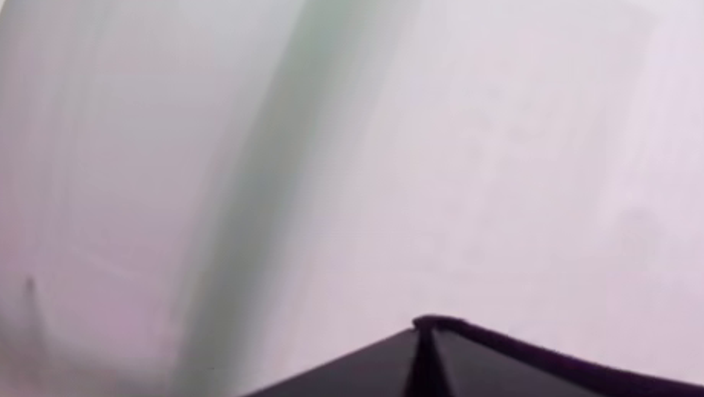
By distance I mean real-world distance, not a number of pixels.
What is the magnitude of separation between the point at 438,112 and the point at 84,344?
593 millimetres

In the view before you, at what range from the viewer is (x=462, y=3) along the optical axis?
2.028 feet

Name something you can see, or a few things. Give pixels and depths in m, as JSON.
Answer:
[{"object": "bright blind", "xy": [461, 132], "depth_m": 0.633}]

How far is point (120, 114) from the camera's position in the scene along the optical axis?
0.658 meters

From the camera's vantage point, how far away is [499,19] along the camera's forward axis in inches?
24.27

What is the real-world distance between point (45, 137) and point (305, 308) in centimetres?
44.7

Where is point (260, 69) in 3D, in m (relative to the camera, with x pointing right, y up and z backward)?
(-0.116, 0.160, -0.643)

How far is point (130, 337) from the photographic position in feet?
2.227

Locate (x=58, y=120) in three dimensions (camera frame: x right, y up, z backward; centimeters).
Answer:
(-42.0, 11.0, -66.4)

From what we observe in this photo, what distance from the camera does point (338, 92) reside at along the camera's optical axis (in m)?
0.639

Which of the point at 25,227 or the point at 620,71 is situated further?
the point at 25,227

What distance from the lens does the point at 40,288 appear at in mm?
682

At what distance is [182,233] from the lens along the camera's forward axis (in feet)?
2.175

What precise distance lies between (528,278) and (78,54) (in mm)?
684

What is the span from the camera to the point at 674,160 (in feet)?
2.005

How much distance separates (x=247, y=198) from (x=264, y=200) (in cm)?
2.2
